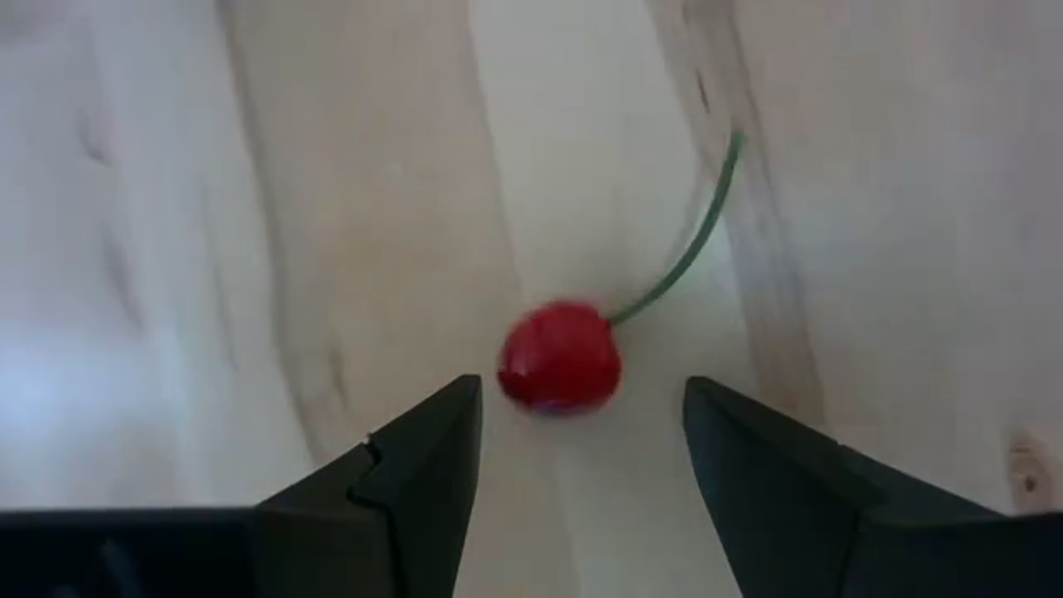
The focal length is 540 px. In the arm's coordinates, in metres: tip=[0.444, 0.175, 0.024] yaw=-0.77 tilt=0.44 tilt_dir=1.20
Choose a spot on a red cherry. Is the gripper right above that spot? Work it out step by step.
Red cherry: pixel (563, 356)
Going straight down, the gripper lands at: (585, 398)
Offset right in the image ≈ -0.003 m
Offset up in the image ≈ 0.009 m
Image right, in the arm's axes = (cos(yaw), sin(yaw)) = (cos(-0.77), sin(-0.77)) = (0.718, -0.696)
Image up, in the arm's axes = (-sin(yaw), cos(yaw)) = (0.696, 0.718)
Move = offset right × image right + offset up × image up = -0.003 × (0.718, -0.696) + 0.009 × (0.696, 0.718) = (0.004, 0.009) m
Goal = tip + move = (0.444, 0.175) + (0.004, 0.009) = (0.448, 0.184) m
Length of the move = √(0.004² + 0.009²) = 0.010 m
Lined up (within 0.02 m)? 0.010 < 0.02, so yes
